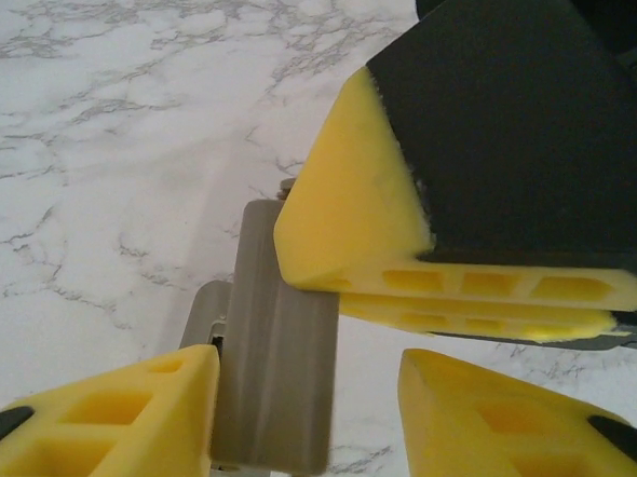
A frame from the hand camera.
Subtracting the depth of point <442, 383> from that of point <222, 139> gives 18.9 centimeters.
Between point <303, 32> and point <623, 289>, the distance is 32.2 centimeters.
Point <303, 32> sits 32.8 centimeters from the camera.
